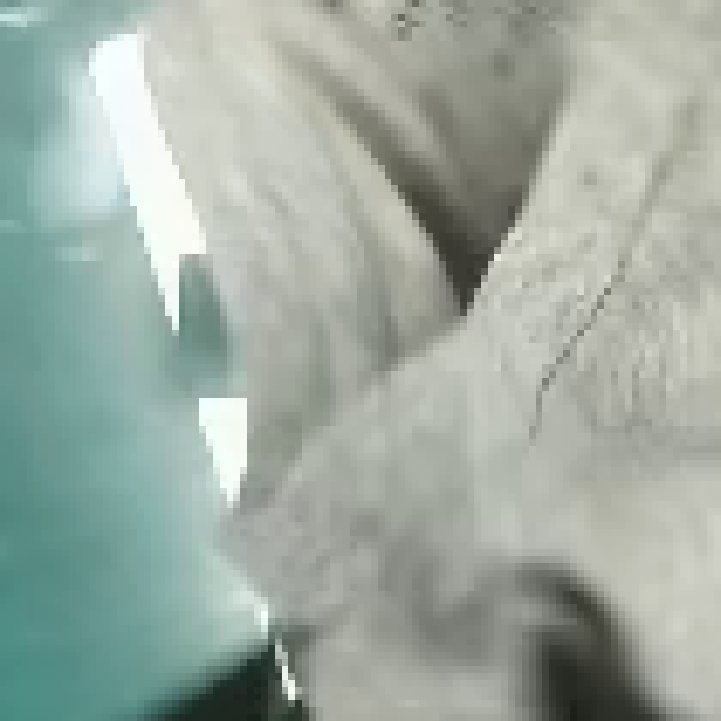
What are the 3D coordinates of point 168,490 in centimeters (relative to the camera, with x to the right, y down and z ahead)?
(-3.2, 2.2, 27.8)

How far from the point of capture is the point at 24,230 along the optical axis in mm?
271

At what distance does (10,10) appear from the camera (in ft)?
0.866

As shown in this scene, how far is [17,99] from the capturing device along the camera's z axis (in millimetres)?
267

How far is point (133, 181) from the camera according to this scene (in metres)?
0.268

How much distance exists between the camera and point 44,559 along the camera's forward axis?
28.3 centimetres

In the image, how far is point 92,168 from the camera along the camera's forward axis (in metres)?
0.268

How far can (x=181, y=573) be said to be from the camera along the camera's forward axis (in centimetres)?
28.1

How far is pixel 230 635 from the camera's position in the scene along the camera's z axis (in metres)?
0.282

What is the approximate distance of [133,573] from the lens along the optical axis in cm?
28.2
